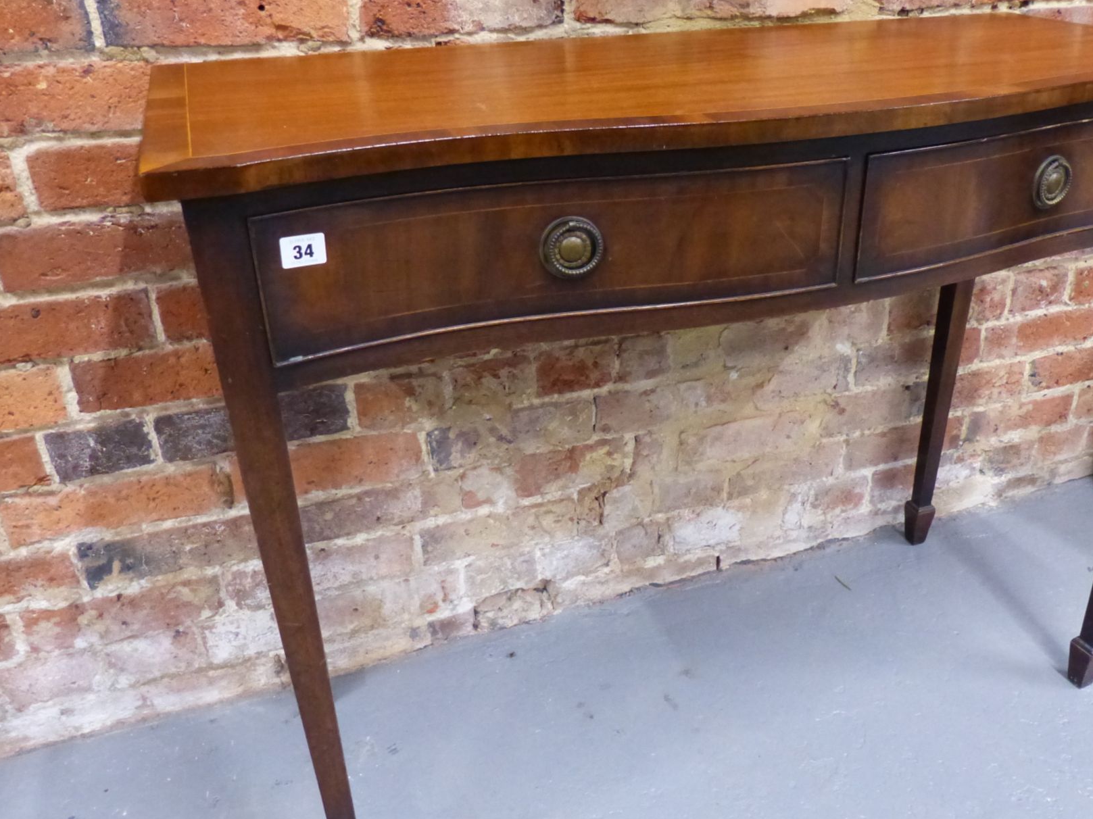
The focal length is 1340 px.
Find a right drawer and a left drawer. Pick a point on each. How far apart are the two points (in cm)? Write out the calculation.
Right drawer: at (1041, 184), depth: about 119.8 cm
Left drawer: at (515, 268), depth: about 105.2 cm
Difference in the image plane: about 46.8 cm
Depth difference = 119.8 - 105.2 = 14.6 cm
Distance = sqrt(difference in the image plane^2 + depth difference^2) = sqrt(46.8^2 + 14.6^2) = 49.0 cm
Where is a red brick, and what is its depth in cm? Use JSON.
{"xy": [225, 6], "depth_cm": 126.4}
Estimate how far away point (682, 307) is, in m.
1.110
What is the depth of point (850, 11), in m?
1.529
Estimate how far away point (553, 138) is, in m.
0.996
